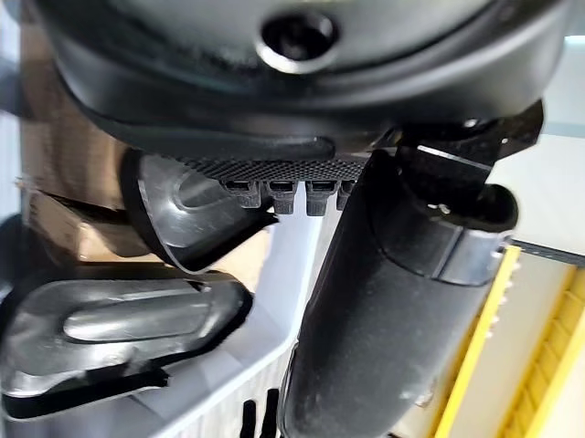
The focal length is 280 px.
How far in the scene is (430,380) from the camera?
6.8 cm

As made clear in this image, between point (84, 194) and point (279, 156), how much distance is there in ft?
0.947

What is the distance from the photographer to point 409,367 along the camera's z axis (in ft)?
0.210

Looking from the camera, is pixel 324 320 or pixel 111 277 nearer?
pixel 324 320

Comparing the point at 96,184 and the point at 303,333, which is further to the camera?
the point at 96,184

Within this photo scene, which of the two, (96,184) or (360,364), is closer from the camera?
(360,364)

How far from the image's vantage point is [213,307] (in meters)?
0.355

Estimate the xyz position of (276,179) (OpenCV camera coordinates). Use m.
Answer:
(-0.014, -0.023, 0.125)

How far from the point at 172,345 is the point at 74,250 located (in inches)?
5.66

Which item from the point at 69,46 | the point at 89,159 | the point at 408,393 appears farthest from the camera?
the point at 89,159

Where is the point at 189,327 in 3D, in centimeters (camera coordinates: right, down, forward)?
(-14.0, 11.6, 33.2)

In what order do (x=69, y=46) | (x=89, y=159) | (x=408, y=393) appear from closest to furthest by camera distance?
(x=69, y=46) < (x=408, y=393) < (x=89, y=159)

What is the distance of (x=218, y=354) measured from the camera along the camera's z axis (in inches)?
15.87

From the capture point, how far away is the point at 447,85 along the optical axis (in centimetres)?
4.6

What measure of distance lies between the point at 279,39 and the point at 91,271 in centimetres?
29.2

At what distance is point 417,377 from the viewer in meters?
0.066

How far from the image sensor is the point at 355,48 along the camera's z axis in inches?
1.72

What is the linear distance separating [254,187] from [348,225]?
90 millimetres

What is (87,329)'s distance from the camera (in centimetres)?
25.3

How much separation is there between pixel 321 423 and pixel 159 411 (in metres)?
0.325

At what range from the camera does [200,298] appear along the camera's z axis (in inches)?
13.26

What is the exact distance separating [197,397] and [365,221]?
380 millimetres

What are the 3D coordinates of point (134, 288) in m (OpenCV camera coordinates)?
(-0.170, 0.057, 0.273)
